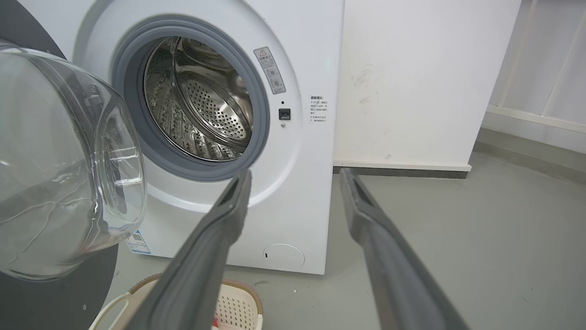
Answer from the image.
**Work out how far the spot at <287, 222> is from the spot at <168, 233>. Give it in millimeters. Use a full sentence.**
The distance of the spot at <287, 222> from the spot at <168, 233> is about 354 mm.

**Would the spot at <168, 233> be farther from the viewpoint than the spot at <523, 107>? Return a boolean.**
False

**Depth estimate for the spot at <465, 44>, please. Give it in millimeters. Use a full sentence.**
From the viewpoint of this photo, the spot at <465, 44> is 789 mm away.

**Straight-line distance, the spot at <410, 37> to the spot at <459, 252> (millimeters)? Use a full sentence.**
From the spot at <410, 37> to the spot at <459, 252> it is 756 mm.

